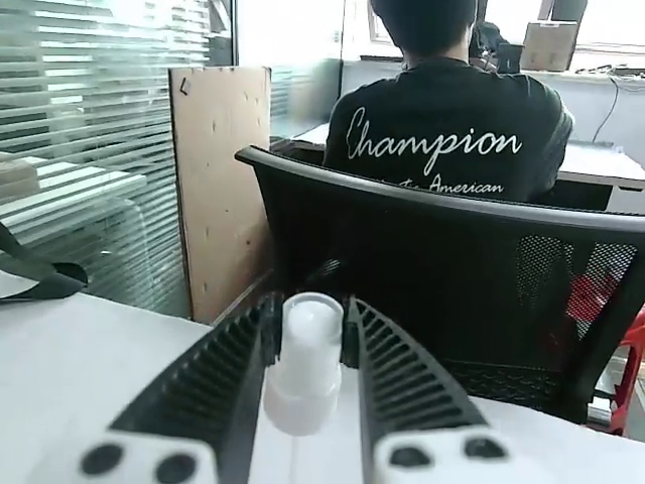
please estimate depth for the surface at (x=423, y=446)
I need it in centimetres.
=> 7.8
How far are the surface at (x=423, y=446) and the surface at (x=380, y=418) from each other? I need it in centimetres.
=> 1.3
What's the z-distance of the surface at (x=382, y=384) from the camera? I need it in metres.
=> 0.100
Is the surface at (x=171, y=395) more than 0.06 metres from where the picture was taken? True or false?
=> true
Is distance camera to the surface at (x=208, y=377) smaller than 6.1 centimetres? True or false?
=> false
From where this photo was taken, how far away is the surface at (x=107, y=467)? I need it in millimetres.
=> 71
